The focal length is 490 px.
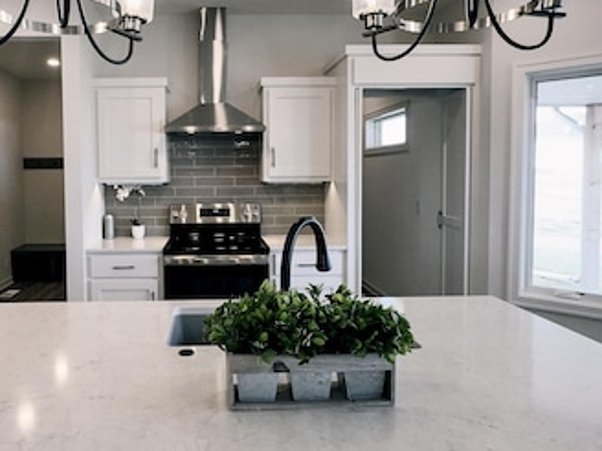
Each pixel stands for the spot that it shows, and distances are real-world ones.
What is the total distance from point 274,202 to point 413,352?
2.68 m

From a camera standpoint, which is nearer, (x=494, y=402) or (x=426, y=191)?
(x=494, y=402)

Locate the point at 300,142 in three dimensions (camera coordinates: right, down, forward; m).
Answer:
(-0.04, -0.66, 3.83)

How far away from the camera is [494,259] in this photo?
367 cm

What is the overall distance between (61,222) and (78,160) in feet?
11.4

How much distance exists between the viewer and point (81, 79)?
10.5 feet

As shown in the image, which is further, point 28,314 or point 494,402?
point 28,314

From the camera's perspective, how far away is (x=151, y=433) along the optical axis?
1.03 metres

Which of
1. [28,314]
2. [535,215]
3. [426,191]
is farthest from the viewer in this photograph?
[426,191]

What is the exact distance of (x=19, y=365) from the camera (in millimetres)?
1311

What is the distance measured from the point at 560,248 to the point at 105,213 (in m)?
3.28

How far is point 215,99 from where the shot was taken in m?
3.80

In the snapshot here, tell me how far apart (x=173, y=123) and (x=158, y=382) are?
105 inches

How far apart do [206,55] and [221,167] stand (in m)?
0.91

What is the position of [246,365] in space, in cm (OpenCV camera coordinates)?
(-14, 32, 116)

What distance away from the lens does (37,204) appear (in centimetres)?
606

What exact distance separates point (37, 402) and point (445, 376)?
1044mm

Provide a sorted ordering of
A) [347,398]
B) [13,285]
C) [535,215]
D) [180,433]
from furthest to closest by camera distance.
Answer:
[13,285], [535,215], [347,398], [180,433]

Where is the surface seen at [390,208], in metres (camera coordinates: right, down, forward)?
(0.84, -0.20, 5.24)

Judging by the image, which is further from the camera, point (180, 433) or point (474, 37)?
point (474, 37)

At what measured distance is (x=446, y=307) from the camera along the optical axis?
82.8 inches

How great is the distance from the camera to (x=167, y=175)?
3865 mm

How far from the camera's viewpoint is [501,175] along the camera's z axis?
3608mm
